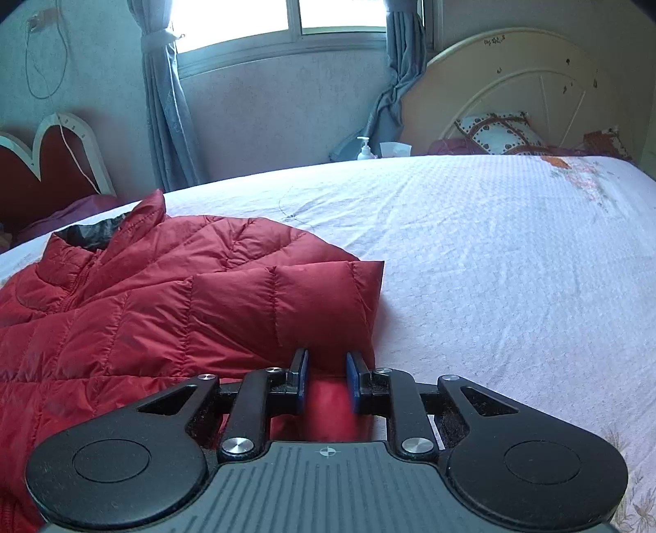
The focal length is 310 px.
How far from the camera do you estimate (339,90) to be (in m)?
1.002

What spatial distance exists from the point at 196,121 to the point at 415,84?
0.850 m

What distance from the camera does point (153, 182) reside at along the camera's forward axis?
3.563 ft

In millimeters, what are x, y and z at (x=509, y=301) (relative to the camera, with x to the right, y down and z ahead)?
(128, 12, 189)

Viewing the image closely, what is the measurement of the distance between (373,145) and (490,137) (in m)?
0.466

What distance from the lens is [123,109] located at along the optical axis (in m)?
0.852

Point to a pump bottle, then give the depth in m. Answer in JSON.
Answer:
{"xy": [365, 149], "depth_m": 0.948}

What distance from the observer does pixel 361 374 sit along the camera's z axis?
0.340ft

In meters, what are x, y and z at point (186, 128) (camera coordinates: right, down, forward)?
(-0.505, -0.553, 0.889)

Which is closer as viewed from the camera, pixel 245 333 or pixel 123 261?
pixel 245 333

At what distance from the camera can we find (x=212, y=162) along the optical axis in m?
1.114

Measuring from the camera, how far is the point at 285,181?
1.115ft

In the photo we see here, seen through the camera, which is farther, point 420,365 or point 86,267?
point 86,267

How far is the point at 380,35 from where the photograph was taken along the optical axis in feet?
2.815

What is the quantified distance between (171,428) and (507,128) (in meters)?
1.306

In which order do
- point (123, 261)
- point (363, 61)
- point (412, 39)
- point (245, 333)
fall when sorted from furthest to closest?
point (363, 61) → point (412, 39) → point (123, 261) → point (245, 333)

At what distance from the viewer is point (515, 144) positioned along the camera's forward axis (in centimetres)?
88.3

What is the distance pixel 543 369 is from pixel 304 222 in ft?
0.753
